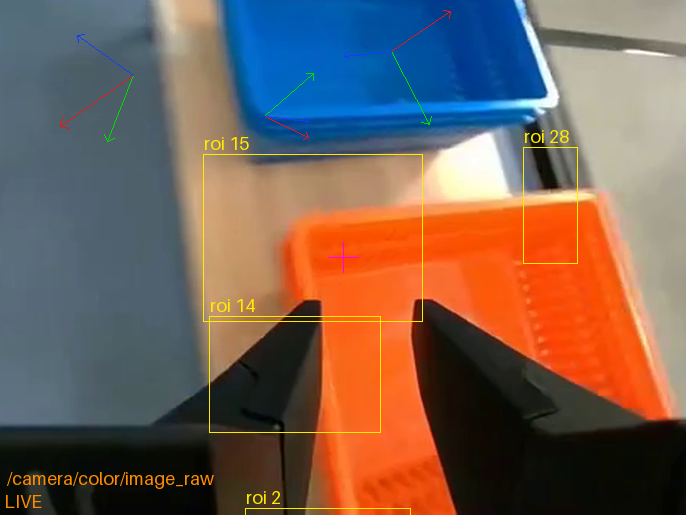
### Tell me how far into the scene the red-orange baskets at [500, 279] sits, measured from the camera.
About 26.3cm.

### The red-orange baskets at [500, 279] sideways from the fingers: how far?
8.0cm to the right.

